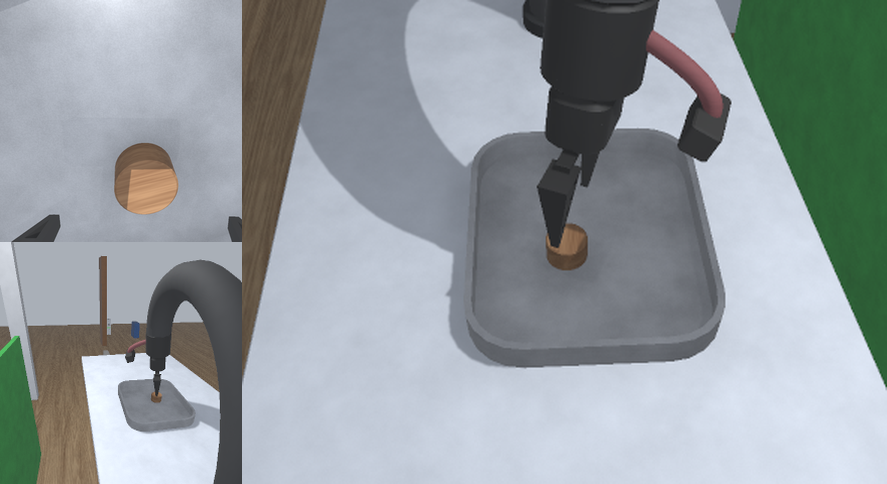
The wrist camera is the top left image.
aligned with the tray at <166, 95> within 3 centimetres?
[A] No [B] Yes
A
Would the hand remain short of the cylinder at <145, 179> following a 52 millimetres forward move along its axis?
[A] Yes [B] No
B
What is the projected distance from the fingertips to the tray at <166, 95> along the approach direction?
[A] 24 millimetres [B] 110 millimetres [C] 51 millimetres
C
